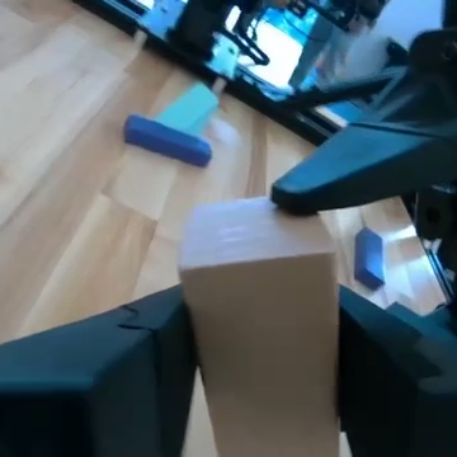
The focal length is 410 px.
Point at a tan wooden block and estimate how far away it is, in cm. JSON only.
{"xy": [258, 253], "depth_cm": 8.1}
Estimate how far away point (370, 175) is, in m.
0.10
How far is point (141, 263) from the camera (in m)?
0.25
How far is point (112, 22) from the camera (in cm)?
48.0
